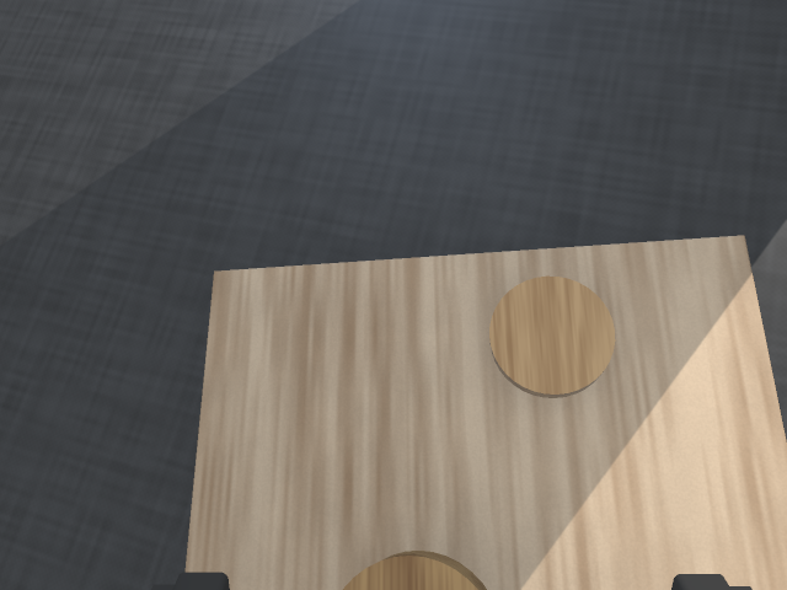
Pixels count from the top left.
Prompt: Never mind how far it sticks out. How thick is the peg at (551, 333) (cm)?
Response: 4.0

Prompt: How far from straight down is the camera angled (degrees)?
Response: 21

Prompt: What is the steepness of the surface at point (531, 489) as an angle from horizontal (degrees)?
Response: 0

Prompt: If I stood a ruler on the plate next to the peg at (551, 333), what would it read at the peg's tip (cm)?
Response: 0.8

